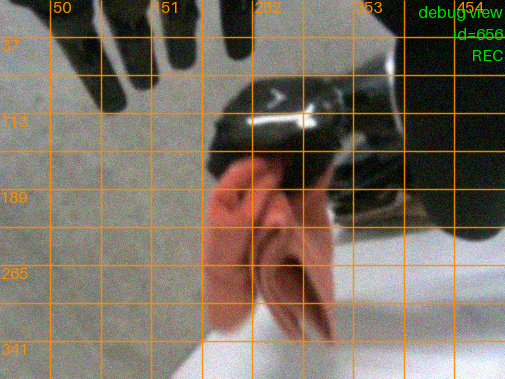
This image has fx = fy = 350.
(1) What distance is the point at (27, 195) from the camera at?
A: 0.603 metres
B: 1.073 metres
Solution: A
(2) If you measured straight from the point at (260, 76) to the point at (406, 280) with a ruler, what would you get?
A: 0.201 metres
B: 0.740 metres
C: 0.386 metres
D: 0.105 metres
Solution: B
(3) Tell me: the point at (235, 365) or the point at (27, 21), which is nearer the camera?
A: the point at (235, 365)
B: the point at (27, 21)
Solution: A
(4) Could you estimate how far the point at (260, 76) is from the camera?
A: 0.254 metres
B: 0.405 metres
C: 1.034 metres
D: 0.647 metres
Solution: C
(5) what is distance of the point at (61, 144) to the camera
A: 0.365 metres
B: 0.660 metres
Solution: B
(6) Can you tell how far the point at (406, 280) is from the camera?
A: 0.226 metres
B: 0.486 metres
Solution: B
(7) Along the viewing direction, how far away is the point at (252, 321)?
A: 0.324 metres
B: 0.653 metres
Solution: B
